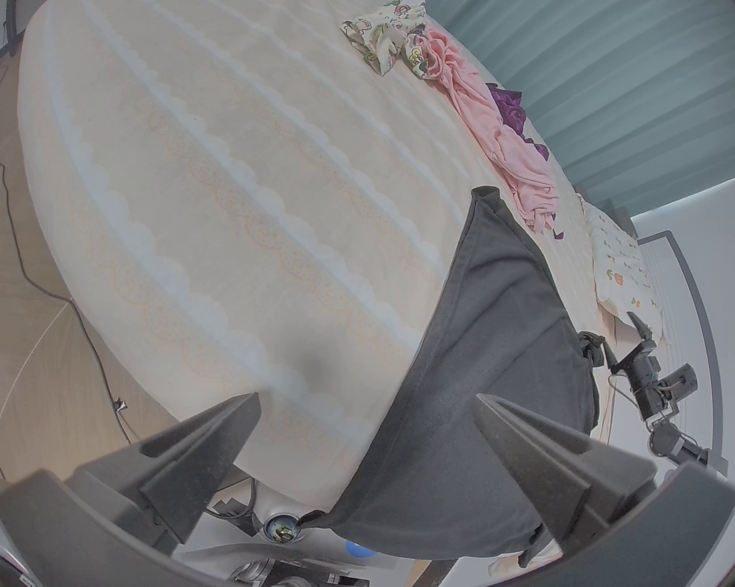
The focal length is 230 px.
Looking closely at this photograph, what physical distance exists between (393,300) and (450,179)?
0.571ft

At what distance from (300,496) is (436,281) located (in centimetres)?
19.4

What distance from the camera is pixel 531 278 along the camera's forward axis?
29.1 cm

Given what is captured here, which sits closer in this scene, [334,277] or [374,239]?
[334,277]

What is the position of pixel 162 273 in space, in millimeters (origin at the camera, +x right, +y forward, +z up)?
(-111, 101, 10)

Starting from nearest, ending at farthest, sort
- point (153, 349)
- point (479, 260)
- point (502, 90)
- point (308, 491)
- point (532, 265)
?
point (153, 349)
point (308, 491)
point (479, 260)
point (532, 265)
point (502, 90)

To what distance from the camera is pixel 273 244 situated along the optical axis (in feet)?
0.45

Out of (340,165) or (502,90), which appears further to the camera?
(502,90)

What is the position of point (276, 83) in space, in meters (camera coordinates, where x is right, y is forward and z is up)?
(-0.084, 0.160, 0.195)

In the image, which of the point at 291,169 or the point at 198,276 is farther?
the point at 291,169

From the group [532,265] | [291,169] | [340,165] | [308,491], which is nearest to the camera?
[308,491]

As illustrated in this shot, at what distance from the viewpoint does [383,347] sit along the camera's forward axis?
16.0 centimetres

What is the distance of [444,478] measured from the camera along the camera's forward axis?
15.8 centimetres

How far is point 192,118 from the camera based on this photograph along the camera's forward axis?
0.12 meters

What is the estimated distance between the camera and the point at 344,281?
156mm

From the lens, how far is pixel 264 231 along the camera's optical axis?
0.443 ft

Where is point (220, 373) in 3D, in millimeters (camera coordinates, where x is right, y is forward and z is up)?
(-78, 109, -44)

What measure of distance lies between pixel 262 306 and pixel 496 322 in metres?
0.22

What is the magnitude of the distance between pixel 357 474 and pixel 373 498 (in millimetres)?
24

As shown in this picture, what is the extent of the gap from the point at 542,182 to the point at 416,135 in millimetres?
254

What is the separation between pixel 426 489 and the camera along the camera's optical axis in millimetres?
148

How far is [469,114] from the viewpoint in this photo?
12.68 inches

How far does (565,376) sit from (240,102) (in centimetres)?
56.6
